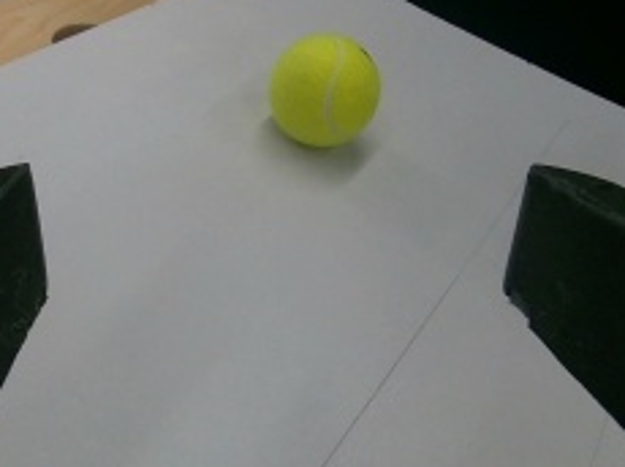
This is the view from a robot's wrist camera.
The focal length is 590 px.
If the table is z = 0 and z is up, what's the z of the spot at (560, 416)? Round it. 0 inches
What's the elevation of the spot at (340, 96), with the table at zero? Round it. 2 inches
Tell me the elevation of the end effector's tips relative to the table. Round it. 6 inches
